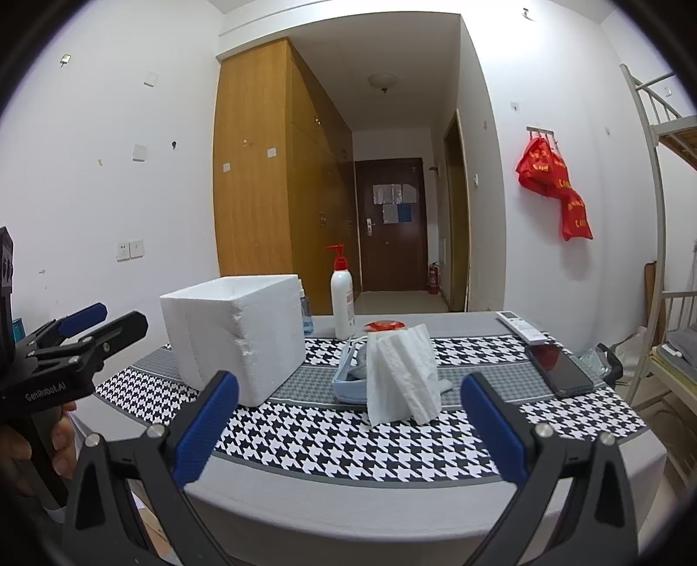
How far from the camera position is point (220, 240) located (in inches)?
67.14

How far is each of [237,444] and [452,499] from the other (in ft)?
0.81

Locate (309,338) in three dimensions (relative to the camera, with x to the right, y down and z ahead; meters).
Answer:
(-0.088, 0.095, 0.593)

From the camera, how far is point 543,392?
0.30 meters

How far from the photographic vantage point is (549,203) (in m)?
1.14

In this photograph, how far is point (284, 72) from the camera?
131.7cm

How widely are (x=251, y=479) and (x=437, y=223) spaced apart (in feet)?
13.12

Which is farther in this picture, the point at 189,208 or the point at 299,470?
the point at 189,208

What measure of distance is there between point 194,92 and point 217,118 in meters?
0.31

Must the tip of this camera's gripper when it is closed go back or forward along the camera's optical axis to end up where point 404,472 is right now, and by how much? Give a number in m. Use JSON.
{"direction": "forward", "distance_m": 0.092}

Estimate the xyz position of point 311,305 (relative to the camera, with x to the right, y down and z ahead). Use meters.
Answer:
(-0.280, 0.069, 1.997)

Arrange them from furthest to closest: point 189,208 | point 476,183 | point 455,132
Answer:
point 455,132
point 476,183
point 189,208

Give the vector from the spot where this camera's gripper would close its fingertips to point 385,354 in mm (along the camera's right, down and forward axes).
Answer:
(42, 31, 174)

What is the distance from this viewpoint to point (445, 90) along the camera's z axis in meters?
2.00

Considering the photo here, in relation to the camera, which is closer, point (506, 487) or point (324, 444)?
point (506, 487)

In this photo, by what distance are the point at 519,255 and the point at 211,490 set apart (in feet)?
5.18

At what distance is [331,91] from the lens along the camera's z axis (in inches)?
90.20

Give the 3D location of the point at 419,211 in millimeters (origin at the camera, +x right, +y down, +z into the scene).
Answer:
(1062, -1270, 3780)

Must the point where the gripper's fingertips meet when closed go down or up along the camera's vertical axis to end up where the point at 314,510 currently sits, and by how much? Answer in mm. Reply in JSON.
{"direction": "down", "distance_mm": 156}

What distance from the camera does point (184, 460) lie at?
5.8 cm

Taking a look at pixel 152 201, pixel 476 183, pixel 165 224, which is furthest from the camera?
pixel 476 183

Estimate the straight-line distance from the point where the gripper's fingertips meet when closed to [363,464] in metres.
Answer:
0.18

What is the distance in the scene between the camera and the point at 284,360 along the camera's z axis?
16.25 inches

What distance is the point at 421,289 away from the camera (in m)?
4.06

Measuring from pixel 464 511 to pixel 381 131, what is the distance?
4413 millimetres

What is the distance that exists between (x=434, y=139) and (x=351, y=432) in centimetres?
399.0

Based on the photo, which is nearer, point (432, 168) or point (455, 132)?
point (455, 132)
